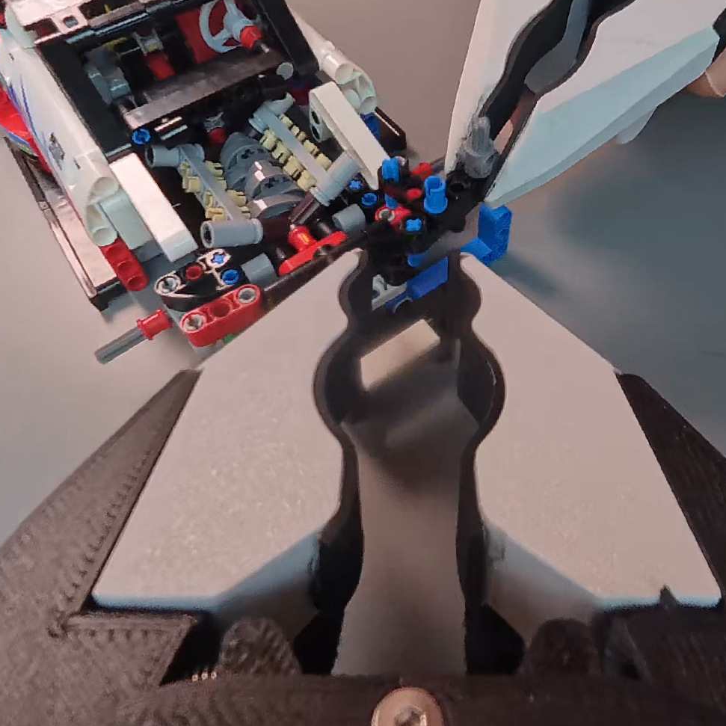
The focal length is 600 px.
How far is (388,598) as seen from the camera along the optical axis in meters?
0.158

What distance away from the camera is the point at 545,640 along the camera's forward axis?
6.0cm

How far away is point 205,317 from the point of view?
169 millimetres

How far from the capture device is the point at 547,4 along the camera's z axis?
0.460 ft

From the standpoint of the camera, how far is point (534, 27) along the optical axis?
14.1 cm

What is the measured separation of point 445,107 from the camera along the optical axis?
0.239m

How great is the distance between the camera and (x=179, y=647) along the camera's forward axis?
64 mm

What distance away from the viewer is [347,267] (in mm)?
123
